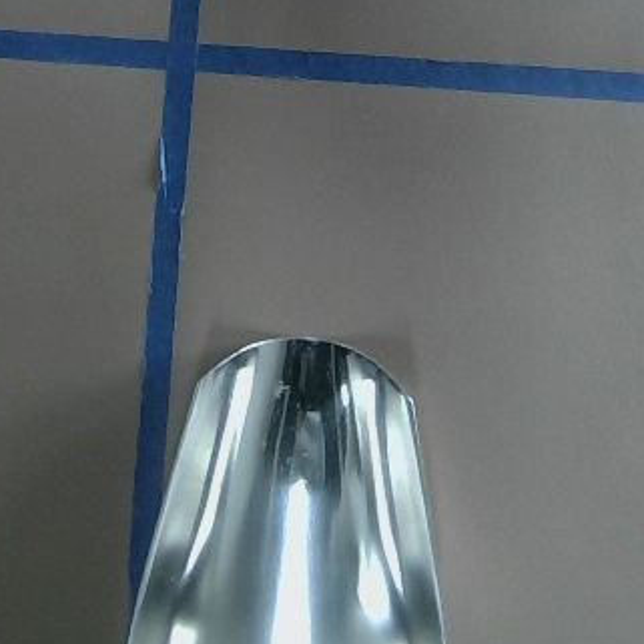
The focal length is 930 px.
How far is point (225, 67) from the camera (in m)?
0.321
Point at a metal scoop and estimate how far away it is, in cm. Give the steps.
Location: (309, 482)
Opposite edges: (163, 511), (426, 511)
Apparent size = 426 − 163 = 263 px
Actual size ≈ 8.6 cm
Distance from the camera = focal length × actual size ÷ apparent size = 930 × 8.6 ÷ 263 = 30.4 cm
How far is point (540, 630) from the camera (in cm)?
31.8
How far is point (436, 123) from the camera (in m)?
0.320
